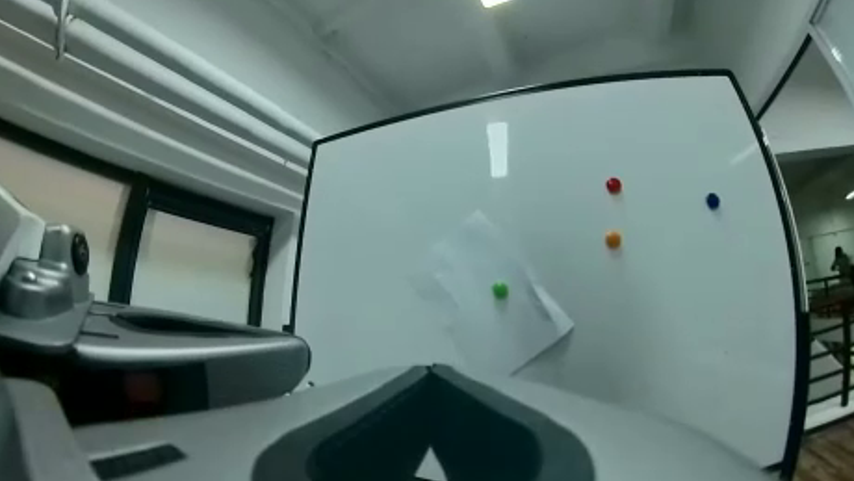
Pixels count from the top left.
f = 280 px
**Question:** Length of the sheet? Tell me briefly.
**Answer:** Best guess, 29.9 centimetres.

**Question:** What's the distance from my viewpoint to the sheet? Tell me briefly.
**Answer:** About 55.6 centimetres.

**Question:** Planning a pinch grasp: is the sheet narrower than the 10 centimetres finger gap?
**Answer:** No.

